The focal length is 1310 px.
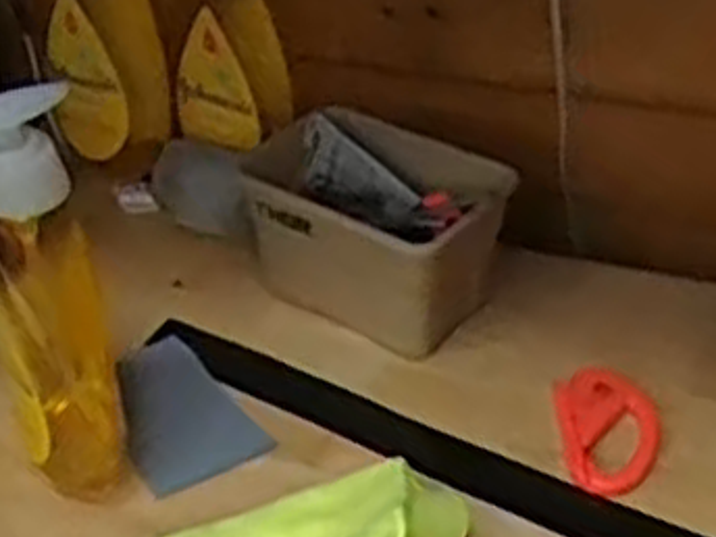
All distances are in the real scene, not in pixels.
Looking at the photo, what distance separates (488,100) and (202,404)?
1.011ft

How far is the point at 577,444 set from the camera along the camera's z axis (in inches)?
29.55

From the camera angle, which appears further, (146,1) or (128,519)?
(146,1)

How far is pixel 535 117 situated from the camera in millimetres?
922

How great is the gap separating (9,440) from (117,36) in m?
0.332

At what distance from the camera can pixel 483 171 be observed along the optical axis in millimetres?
825

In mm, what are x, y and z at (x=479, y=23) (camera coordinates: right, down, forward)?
(83, -167, 897)

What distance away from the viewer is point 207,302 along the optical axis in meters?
0.870

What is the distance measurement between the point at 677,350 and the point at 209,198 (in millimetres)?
345

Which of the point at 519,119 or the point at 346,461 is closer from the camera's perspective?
the point at 346,461

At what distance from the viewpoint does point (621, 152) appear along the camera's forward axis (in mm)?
912

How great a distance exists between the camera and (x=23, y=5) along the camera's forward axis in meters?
1.006

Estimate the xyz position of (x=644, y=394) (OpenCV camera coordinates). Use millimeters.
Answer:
(168, 74, 774)

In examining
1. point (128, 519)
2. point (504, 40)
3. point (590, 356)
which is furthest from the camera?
point (504, 40)

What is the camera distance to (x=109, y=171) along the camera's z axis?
3.236 ft

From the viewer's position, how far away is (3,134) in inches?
24.81

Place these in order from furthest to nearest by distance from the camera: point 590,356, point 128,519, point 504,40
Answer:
1. point 504,40
2. point 590,356
3. point 128,519

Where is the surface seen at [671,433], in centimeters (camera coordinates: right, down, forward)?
(18.2, 9.6, 76.4)

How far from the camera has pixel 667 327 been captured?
2.700 feet

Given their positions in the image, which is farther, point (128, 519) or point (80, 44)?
point (80, 44)

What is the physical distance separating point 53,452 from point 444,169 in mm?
306

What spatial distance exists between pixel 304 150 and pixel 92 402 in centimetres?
25.7

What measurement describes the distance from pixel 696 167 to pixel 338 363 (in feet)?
0.925
